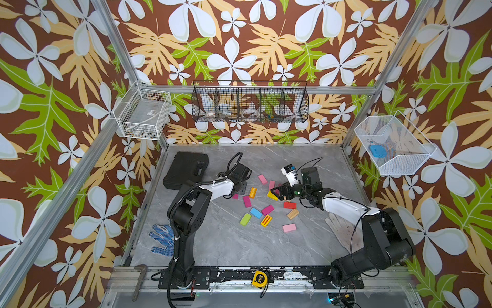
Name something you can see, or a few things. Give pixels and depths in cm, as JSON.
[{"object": "blue block", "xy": [257, 213], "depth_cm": 92.2}, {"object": "green block", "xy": [244, 221], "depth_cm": 90.2}, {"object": "magenta block", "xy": [246, 200], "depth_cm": 98.2}, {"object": "black wire basket", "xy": [239, 101], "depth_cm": 98.7}, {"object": "black plastic case", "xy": [182, 162], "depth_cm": 106.2}, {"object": "magenta block", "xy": [268, 209], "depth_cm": 94.9}]
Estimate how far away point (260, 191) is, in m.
1.017
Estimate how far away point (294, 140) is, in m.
1.246
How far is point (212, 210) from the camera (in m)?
0.950
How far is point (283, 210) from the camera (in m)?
0.947
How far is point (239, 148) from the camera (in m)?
1.224
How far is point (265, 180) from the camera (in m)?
1.043
